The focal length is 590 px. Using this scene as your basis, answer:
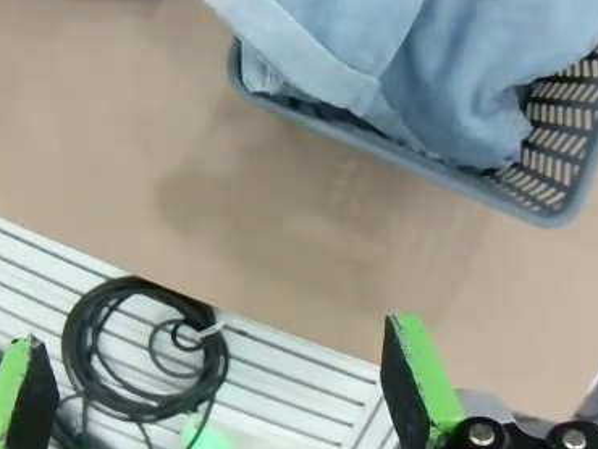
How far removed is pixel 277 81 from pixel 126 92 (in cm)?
17.1

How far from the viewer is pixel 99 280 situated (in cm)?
60.0

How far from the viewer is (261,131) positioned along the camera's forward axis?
43.2 centimetres

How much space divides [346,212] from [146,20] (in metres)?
0.21

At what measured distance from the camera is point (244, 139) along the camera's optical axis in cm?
43.3

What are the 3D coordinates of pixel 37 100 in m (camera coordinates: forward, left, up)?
(0.418, 0.202, 0.095)

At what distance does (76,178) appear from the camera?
0.43m

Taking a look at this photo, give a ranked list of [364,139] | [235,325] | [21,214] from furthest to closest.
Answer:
[235,325] → [21,214] → [364,139]

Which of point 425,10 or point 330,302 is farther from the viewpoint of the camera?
point 330,302

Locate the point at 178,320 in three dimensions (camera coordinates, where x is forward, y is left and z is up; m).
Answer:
(0.596, 0.124, -0.101)

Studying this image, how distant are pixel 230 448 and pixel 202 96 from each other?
1.366ft

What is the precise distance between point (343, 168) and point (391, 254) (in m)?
0.08

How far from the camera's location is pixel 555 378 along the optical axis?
0.49m

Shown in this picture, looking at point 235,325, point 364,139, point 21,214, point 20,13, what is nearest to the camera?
point 364,139

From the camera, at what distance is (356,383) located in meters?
0.64

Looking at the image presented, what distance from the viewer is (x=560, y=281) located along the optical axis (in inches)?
18.48

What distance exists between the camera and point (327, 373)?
632 mm

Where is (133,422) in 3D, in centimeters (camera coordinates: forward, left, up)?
(63.7, 18.8, -23.2)

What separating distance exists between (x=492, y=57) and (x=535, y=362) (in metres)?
0.29

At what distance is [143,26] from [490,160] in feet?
0.88

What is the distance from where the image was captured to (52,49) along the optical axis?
1.345 feet

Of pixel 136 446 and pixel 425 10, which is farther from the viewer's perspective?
pixel 136 446

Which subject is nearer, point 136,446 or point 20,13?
point 20,13
